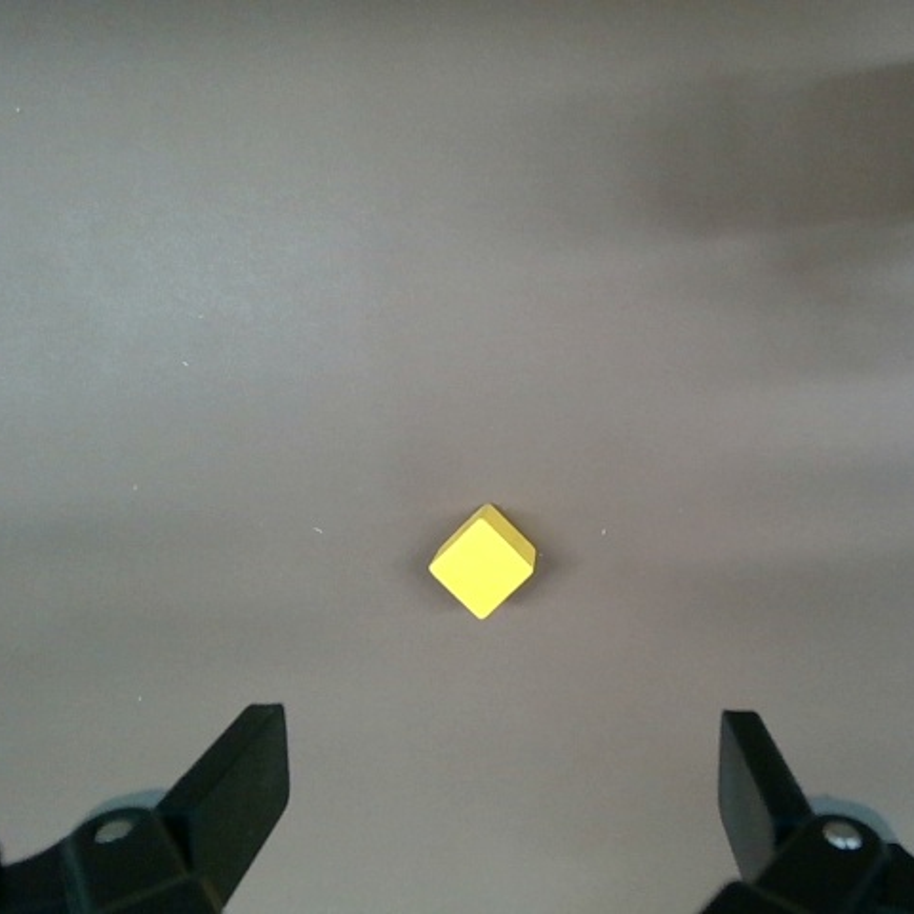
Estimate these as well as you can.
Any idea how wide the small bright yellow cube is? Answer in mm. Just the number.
60
